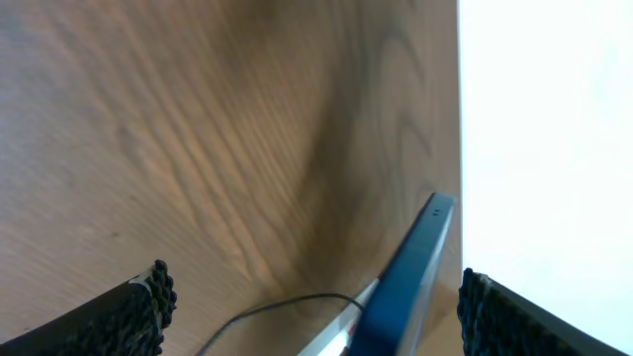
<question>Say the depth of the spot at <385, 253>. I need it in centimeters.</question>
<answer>50.0 centimeters</answer>
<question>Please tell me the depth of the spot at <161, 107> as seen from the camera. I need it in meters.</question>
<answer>0.216 meters</answer>
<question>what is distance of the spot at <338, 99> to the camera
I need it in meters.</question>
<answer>0.304 meters</answer>
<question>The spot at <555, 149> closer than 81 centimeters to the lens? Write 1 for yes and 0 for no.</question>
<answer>1</answer>
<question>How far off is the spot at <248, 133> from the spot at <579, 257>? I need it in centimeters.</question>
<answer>48.2 centimeters</answer>
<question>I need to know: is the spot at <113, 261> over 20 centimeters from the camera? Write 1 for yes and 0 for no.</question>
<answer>1</answer>
